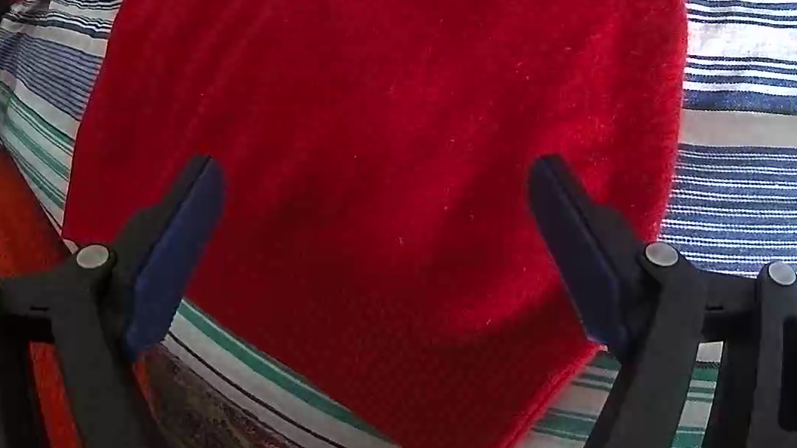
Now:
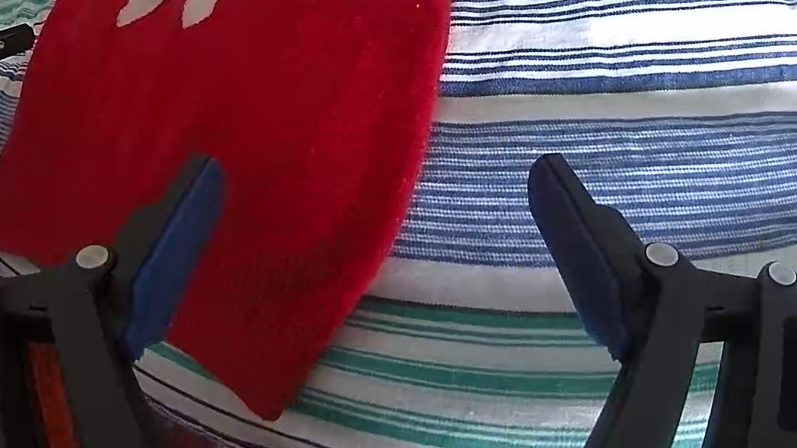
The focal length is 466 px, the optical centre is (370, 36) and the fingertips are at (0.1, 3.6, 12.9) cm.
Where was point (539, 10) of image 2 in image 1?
[772, 12]
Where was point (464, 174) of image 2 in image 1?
[705, 210]
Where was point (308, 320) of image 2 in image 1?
[515, 374]
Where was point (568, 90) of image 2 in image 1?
out of view
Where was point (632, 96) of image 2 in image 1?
out of view
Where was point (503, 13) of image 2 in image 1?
[736, 10]
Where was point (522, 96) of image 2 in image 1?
[759, 115]
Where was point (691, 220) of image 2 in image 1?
out of view
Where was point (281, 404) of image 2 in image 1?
out of view
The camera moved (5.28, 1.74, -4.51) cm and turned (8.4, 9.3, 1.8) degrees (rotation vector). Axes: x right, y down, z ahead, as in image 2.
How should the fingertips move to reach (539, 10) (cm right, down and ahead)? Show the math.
Match in image 1: (772, 12)
Lens distortion: too large to triangulate
Depth ~ 18.7 cm
Right of the camera ~ 7.1 cm
Down from the camera ~ -1.1 cm
From the fingertips = (right, down, depth) - fingertips = (7.1, -1.1, 18.7) - (0.1, 3.6, 12.9) = (7.0, -4.7, 5.8) cm
Would closing now pinch that exact spot? no
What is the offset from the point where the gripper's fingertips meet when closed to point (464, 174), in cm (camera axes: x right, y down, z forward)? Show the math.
Match in image 1: (705, 210)
Lens distortion: too large to triangulate
Depth ~ 16.2 cm
Right of the camera ~ 3.4 cm
Down from the camera ~ 5.0 cm
From the fingertips = (right, down, depth) - fingertips = (3.4, 5.0, 16.2) - (0.1, 3.6, 12.9) = (3.3, 1.4, 3.3) cm
Would closing now pinch that exact spot? no
